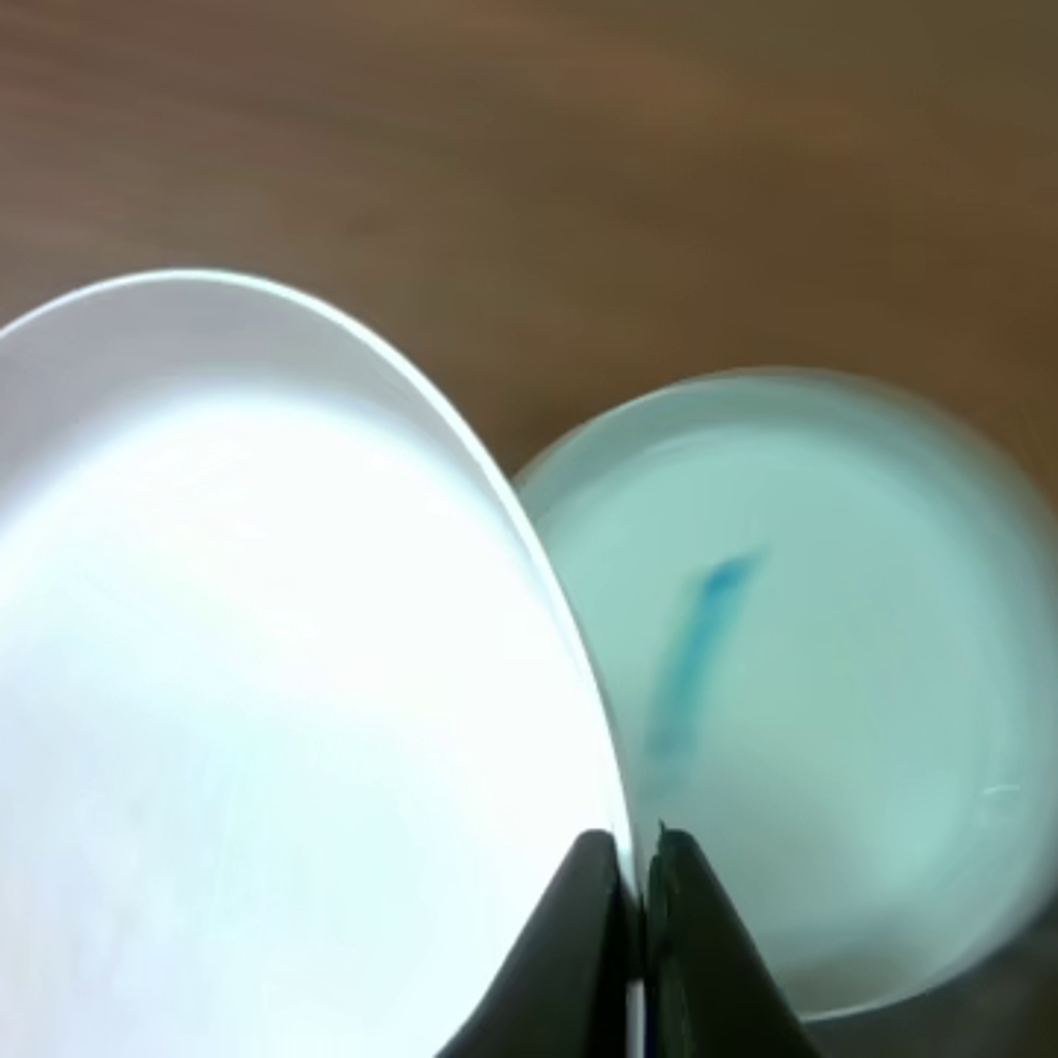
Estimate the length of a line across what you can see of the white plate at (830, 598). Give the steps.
Physical size ≈ 20.5 cm
Opposite edges: (749, 373), (948, 973)
Apparent size = √((948 - 749)² + (973 - 373)²) = 632 px
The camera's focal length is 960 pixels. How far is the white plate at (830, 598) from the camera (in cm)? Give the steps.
Distance from the camera = focal length × physical size / apparent size = 960 × 20.5 / 632 = 31.1 cm
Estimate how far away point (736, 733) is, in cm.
29.5
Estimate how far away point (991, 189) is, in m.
0.404
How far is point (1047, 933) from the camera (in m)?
0.281
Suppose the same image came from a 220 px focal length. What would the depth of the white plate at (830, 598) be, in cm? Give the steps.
Distance from the camera = focal length × physical size / apparent size = 220 × 20.5 / 632 = 7.1 cm
